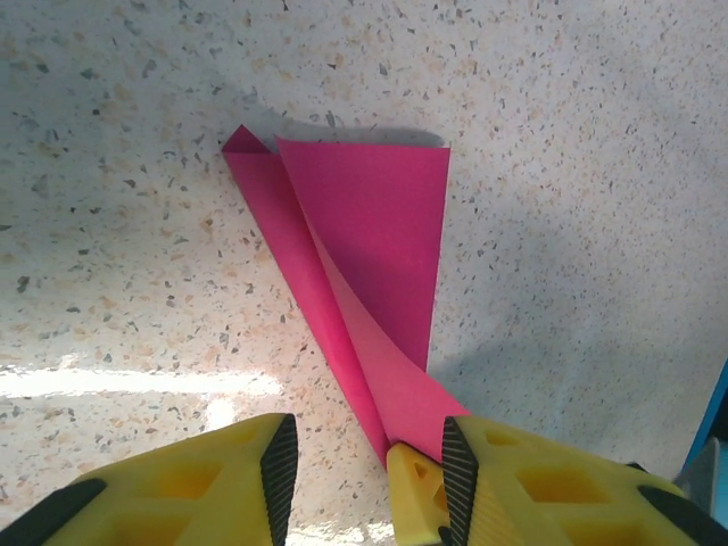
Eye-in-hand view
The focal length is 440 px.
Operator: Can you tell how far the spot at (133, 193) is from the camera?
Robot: 11.7 cm.
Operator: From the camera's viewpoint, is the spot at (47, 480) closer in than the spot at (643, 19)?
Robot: Yes.
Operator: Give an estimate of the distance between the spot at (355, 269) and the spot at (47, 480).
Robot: 11.2 cm.
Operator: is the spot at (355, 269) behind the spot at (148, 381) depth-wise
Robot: Yes.
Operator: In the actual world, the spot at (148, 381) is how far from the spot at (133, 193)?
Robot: 5.6 cm.
